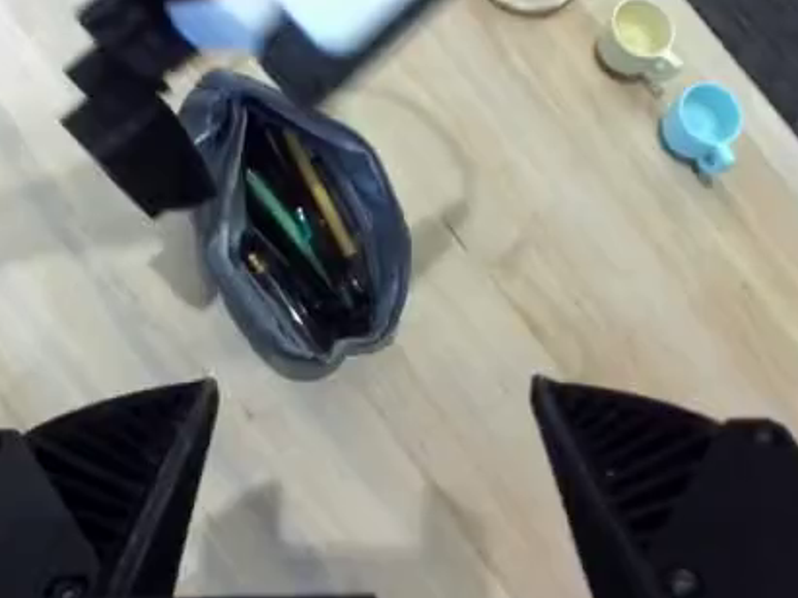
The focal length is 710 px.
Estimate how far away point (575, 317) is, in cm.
56.3
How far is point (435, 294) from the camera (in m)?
0.550
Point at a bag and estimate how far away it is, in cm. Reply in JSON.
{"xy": [301, 228], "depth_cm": 50.3}
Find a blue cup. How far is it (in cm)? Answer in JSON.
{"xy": [701, 123], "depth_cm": 59.1}
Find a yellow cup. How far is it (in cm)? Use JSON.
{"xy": [639, 35], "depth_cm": 59.6}
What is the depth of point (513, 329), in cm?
55.4
